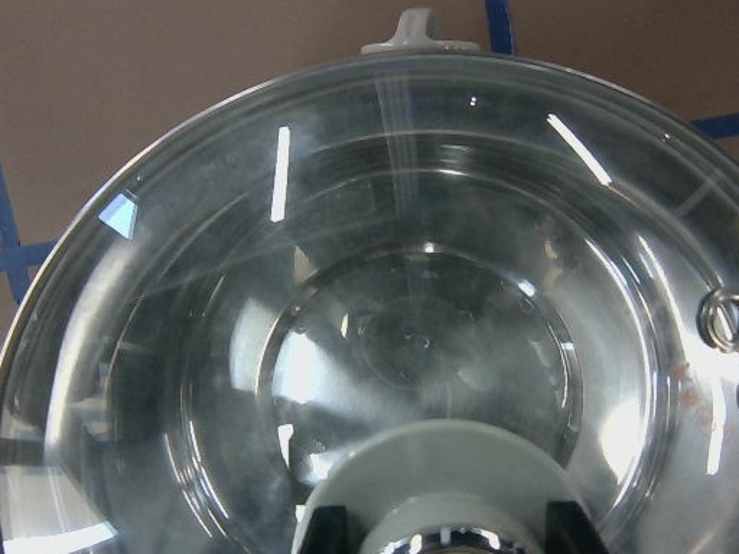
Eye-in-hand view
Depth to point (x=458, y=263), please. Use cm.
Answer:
Around 25.3 cm
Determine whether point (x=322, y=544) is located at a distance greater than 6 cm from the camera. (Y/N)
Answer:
Y
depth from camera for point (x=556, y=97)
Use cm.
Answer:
Around 17.5 cm
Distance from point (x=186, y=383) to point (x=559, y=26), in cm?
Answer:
Around 21.5 cm
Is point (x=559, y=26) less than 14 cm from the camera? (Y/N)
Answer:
N
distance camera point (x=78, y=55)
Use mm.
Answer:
Around 304 mm
